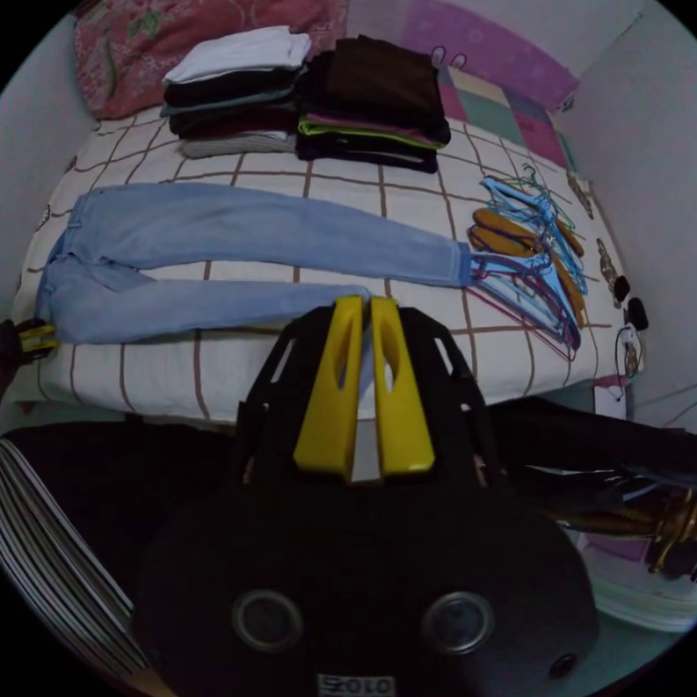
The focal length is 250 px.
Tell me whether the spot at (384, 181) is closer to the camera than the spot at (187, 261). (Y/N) N
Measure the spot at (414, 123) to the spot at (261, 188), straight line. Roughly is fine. 0.47 m
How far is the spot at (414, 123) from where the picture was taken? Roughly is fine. 0.49 m
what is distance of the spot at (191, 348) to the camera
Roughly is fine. 0.52 m
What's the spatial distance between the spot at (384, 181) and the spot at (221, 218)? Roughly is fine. 0.49 m
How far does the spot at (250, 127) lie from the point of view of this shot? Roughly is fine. 0.52 m
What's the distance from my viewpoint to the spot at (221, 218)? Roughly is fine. 0.56 m
